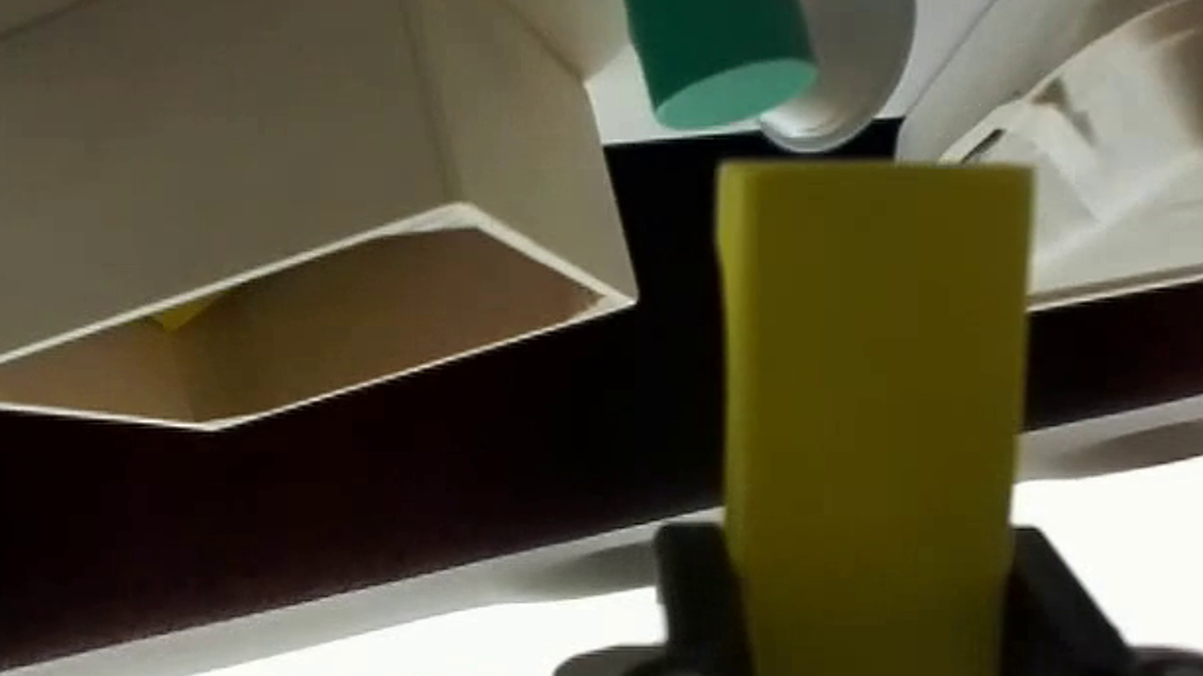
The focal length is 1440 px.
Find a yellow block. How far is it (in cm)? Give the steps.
Location: (877, 437)
Endpoints: (724, 443), (1021, 443)
Size in pixels = 1021 - 724 = 297 px
Actual size: about 3.0 cm
Depth = focal length * actual size / size in pixels = 1440 * 3.0 / 297 = 14.5 cm
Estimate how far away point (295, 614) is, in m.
0.973
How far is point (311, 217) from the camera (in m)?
0.265
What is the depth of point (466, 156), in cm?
26.8
